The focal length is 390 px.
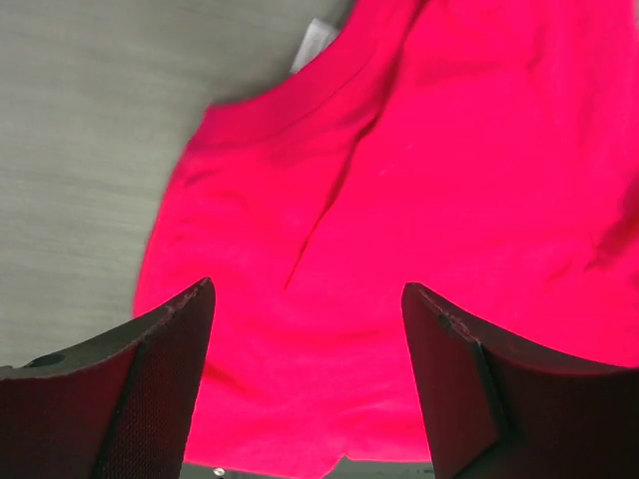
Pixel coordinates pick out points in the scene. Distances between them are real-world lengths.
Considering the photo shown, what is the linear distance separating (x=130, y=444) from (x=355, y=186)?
17.5 cm

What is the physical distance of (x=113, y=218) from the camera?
219 mm

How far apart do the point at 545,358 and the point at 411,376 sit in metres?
0.253

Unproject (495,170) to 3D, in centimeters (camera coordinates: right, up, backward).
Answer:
(10.5, 4.3, -23.4)

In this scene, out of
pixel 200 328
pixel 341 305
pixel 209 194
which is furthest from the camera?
pixel 341 305

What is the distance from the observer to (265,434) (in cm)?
31.6

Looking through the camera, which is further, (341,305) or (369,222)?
(341,305)

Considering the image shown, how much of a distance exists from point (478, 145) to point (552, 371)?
188mm

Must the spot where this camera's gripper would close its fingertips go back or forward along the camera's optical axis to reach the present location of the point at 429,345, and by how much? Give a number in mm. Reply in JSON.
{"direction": "back", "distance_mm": 33}

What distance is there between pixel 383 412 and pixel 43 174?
294 mm

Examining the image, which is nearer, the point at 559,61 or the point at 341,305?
the point at 559,61

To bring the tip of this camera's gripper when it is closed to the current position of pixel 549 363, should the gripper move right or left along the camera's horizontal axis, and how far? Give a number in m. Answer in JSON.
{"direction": "right", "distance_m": 0.045}

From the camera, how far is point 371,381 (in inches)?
12.10

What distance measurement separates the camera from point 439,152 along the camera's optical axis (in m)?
0.224

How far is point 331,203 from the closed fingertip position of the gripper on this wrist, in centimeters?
9.1

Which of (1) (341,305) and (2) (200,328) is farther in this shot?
(1) (341,305)

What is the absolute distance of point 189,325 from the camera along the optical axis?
0.118 m

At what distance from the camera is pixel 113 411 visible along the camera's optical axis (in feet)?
0.238

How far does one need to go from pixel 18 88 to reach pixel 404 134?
0.631ft

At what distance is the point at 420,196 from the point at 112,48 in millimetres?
178

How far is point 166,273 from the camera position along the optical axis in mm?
238

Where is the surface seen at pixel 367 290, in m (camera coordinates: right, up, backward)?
(0.032, -0.033, -0.262)

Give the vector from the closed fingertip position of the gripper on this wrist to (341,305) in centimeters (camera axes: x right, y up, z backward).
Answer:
(1.8, -2.5, -11.5)

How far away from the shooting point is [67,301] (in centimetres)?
24.0

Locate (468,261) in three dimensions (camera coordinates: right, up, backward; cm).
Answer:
(10.0, -1.4, -26.4)

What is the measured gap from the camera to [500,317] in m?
0.290

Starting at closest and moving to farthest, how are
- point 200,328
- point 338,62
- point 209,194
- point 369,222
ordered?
point 200,328 → point 338,62 → point 209,194 → point 369,222
